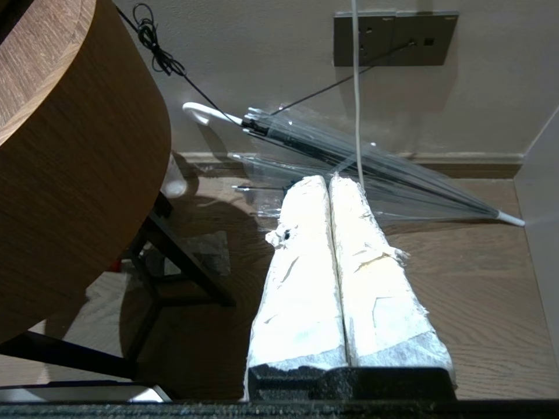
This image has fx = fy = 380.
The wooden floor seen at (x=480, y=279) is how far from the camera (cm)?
70.9

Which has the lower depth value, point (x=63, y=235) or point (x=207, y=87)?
point (x=63, y=235)

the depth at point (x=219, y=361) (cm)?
69.4

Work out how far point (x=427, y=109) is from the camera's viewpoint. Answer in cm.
67.6

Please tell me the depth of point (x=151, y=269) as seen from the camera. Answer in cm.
77.1

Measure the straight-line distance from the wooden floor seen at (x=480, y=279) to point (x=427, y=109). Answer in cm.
33.7

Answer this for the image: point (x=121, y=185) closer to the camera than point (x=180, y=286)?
yes

